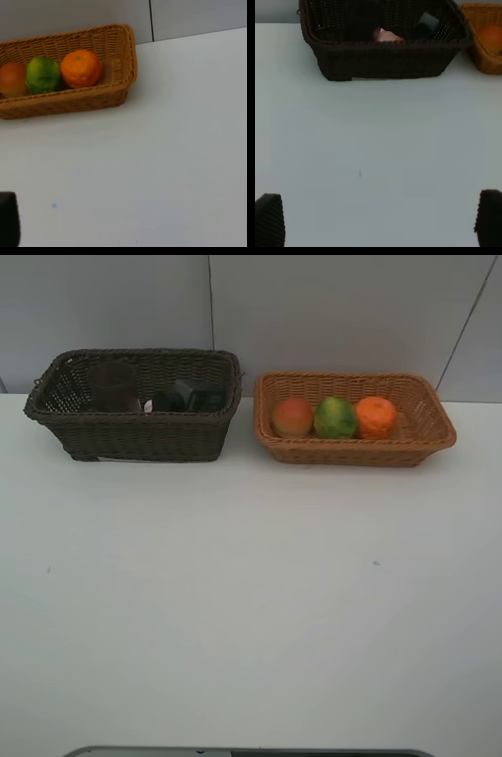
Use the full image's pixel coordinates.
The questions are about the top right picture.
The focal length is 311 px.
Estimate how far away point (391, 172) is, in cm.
48.1
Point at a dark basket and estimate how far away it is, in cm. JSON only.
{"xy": [384, 58], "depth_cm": 53.2}
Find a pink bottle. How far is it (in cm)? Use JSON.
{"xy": [385, 36], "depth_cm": 62.0}
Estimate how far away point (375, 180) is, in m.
0.468
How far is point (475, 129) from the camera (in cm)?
56.4
